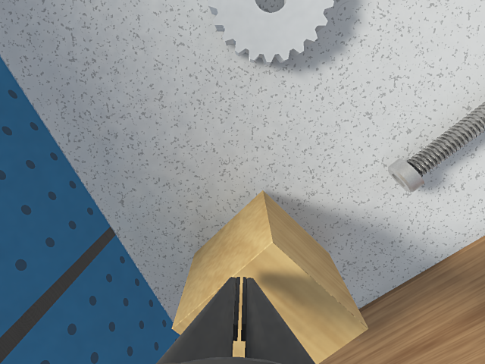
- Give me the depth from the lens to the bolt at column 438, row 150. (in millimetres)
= 147
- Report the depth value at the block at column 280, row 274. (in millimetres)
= 115
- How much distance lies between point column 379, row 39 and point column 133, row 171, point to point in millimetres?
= 151
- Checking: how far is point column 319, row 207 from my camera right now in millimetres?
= 171
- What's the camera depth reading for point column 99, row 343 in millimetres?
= 381
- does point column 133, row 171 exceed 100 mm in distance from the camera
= Yes.
